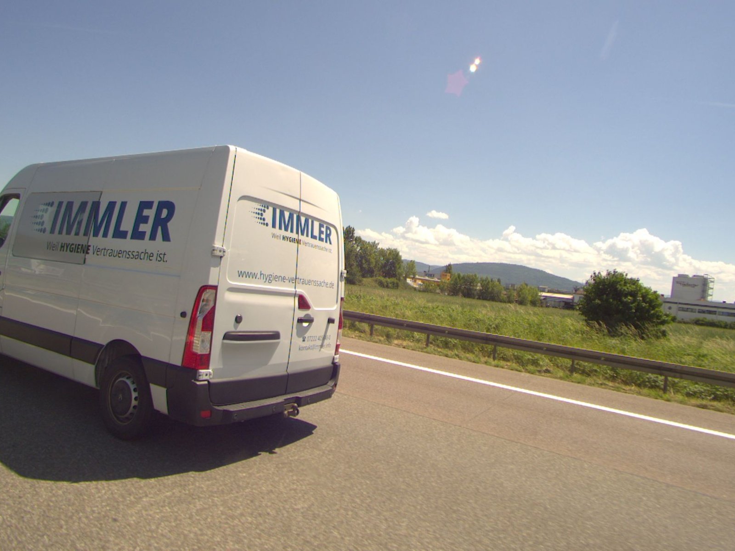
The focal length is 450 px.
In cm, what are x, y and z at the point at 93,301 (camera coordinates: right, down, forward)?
(-242, 22, 391)

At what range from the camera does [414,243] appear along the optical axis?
4.40m

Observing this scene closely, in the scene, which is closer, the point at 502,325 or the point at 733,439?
the point at 733,439

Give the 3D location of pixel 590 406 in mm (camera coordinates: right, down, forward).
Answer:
(4195, 2383, 8660)

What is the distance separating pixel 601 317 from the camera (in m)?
16.3

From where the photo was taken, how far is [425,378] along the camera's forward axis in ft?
28.9

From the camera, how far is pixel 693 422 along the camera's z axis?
8.10 m

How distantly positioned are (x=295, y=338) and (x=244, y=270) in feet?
2.05

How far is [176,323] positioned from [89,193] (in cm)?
186

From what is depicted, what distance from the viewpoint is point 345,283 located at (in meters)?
3.28

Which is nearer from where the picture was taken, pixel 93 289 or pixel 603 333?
pixel 93 289

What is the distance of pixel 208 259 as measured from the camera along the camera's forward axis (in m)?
3.32

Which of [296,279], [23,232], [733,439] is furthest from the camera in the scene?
[733,439]

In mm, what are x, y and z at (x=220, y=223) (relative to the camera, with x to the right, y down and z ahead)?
(-1095, -369, 3335)

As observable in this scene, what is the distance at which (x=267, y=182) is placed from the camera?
10.5 ft

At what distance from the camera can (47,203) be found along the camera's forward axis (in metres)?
4.75

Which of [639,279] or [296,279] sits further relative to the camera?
[639,279]

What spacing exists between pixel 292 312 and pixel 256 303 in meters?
0.29

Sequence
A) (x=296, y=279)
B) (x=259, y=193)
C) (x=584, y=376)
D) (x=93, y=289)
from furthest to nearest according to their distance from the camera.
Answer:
(x=584, y=376) > (x=93, y=289) > (x=259, y=193) > (x=296, y=279)

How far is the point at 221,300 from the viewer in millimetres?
3157

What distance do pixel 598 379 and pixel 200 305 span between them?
1237cm

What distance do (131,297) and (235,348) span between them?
4.10 ft

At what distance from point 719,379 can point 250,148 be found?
11.3m
